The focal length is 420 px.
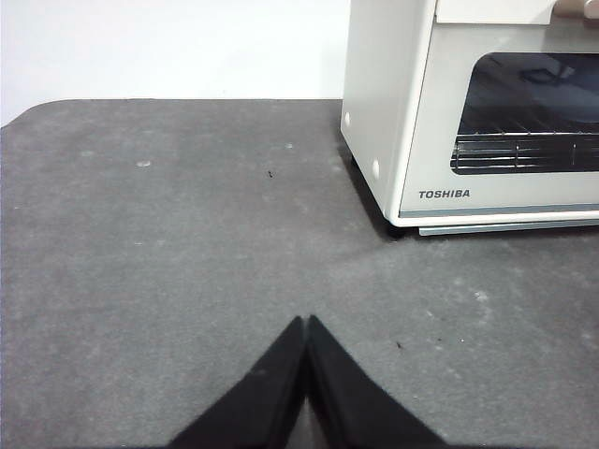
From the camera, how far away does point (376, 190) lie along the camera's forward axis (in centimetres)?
37.0

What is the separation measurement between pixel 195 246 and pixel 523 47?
285 millimetres

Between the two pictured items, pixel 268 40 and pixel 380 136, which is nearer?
pixel 380 136

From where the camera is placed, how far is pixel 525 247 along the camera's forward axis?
0.376 meters

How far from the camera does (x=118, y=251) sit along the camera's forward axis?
0.353 m

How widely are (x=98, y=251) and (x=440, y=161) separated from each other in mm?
283

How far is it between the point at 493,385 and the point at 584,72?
223mm

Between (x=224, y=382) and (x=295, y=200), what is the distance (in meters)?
0.222

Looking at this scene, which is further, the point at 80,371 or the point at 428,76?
the point at 428,76

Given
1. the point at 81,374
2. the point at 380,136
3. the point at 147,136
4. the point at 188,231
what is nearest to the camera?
the point at 81,374

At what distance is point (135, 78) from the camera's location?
680 millimetres

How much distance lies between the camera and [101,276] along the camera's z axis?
1.070 feet

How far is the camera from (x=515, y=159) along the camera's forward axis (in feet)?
1.088

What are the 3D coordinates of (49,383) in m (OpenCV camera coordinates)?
(-0.148, 0.091, 0.246)

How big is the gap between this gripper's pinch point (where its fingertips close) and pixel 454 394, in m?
0.167

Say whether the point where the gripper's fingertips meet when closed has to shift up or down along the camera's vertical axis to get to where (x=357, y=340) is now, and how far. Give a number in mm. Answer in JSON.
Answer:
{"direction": "down", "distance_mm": 47}

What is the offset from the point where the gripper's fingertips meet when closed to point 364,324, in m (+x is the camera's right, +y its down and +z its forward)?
(0.039, 0.039, 0.169)

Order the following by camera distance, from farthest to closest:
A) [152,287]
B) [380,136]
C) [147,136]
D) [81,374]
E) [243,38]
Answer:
[243,38], [147,136], [380,136], [152,287], [81,374]

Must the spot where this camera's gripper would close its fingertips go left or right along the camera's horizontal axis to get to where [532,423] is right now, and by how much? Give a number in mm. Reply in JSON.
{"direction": "right", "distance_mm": 123}

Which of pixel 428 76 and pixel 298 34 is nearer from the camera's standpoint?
pixel 428 76

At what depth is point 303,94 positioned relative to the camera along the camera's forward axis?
73.2 centimetres

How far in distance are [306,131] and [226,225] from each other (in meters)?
0.262

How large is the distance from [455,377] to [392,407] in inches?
8.20

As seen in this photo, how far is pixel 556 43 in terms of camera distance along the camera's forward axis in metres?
0.281

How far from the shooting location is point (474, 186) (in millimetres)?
339

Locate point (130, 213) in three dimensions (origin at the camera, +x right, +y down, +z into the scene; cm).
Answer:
(-16.7, -1.1, 40.3)

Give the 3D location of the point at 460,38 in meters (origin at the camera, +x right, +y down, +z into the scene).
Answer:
(0.098, -0.119, 0.272)
